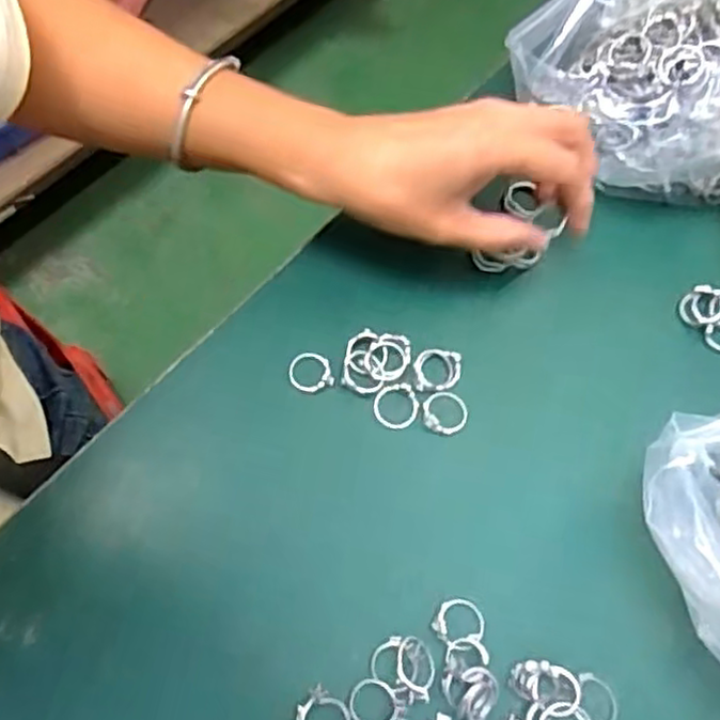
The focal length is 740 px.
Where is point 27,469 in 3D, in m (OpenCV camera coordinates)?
(-0.195, 0.064, 0.413)

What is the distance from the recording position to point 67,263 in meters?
1.159

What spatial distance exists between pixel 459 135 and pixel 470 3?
1246mm

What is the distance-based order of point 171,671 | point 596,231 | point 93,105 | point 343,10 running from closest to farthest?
point 171,671 → point 93,105 → point 596,231 → point 343,10

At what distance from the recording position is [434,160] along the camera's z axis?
329mm

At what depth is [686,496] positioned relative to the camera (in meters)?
0.305

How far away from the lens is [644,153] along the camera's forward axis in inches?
15.80

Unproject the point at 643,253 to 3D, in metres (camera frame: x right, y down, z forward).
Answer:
(0.152, -0.059, 0.427)

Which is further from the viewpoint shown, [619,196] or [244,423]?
[619,196]

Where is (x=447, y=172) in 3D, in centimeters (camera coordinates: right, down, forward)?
(3.6, -8.3, 33.3)

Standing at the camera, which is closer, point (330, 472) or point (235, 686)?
point (235, 686)

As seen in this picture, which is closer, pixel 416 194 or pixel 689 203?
pixel 416 194

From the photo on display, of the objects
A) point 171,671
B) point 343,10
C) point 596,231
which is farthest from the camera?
point 343,10

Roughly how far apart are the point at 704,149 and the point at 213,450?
0.288 meters

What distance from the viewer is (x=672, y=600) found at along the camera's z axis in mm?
363

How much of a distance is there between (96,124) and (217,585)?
9.32 inches

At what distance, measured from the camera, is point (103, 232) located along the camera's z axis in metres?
1.180

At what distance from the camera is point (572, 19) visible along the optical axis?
1.386 feet

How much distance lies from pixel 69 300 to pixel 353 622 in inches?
37.10

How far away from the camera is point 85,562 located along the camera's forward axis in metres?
0.333

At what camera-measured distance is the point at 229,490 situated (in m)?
0.354

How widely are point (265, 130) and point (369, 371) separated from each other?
12.7cm

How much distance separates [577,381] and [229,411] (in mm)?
182
